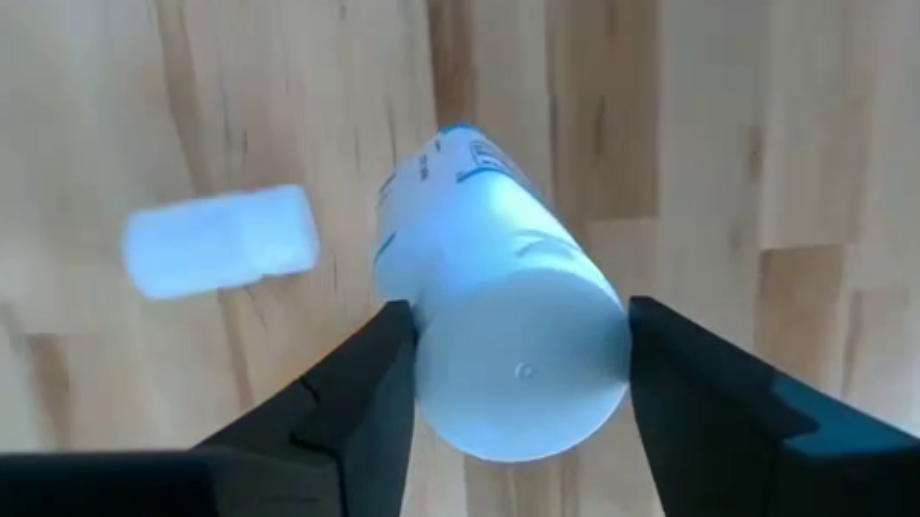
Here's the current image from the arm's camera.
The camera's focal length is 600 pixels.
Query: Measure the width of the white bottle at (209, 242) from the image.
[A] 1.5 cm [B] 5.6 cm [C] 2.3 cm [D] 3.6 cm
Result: D
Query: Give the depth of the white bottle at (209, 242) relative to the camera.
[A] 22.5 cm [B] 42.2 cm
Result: A
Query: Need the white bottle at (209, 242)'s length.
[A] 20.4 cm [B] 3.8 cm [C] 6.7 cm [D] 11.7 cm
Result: C
